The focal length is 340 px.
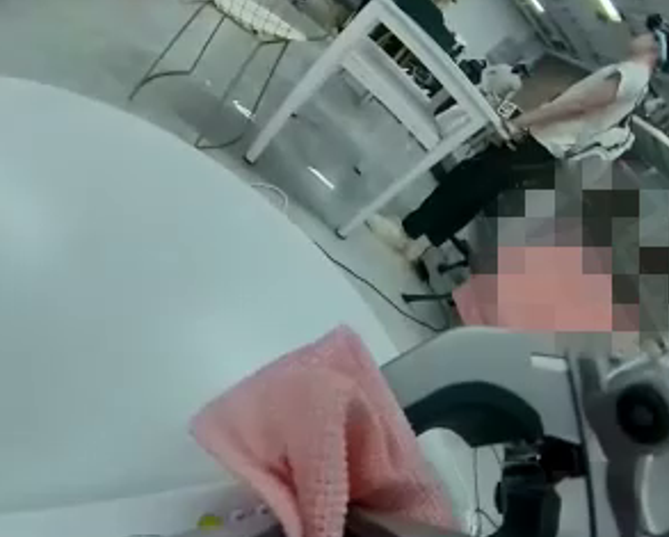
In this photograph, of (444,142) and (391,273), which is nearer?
(444,142)

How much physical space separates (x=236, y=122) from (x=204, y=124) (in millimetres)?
181

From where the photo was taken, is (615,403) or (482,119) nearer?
(615,403)

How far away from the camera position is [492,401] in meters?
0.120

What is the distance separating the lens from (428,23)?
3.290ft

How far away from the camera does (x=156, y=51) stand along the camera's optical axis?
4.737 feet

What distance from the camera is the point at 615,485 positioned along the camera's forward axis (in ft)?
0.285

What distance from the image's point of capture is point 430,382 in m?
0.126

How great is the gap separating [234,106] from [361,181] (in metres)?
0.797

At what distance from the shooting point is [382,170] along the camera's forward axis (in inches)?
89.69

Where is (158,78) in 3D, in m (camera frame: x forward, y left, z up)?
(1.334, 0.725, 0.833)

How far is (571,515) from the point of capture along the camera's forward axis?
0.093 m

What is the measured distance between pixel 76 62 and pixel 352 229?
1.322 metres

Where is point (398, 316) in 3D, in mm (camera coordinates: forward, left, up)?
(1525, -287, -209)

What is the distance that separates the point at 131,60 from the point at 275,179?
82.9cm

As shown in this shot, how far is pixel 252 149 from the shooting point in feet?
4.431
